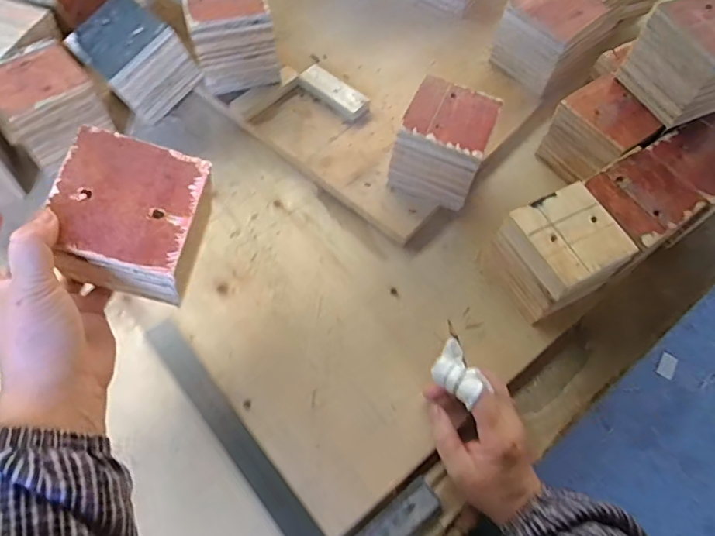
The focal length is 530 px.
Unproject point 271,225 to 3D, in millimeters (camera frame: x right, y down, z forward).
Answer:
(-98, -49, 595)

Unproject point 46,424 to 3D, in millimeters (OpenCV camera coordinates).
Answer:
(-184, 93, 311)

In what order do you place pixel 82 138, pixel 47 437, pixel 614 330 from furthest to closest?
1. pixel 614 330
2. pixel 82 138
3. pixel 47 437

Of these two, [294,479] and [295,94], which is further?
[295,94]

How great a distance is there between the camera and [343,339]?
1.763 feet

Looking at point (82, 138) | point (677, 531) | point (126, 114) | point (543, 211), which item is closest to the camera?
point (82, 138)

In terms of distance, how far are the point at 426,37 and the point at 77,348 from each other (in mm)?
627

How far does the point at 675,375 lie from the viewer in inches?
54.60

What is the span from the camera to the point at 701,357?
1.451 meters

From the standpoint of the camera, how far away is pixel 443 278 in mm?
589

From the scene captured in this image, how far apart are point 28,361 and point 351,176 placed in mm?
391

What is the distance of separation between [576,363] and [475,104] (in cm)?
29.7

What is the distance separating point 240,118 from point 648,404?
3.953 feet

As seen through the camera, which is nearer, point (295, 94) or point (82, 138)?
point (82, 138)

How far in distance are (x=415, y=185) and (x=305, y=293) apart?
0.560ft

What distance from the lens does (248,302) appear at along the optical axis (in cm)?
54.9

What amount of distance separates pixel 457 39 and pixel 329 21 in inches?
7.27

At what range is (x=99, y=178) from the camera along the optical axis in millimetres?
359

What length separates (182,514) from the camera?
17.93 inches

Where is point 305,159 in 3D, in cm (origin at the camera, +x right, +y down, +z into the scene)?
(-6.2, -12.8, 61.9)

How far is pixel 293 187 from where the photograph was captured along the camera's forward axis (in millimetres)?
624

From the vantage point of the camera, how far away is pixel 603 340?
58.3cm

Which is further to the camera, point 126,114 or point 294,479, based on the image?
point 126,114
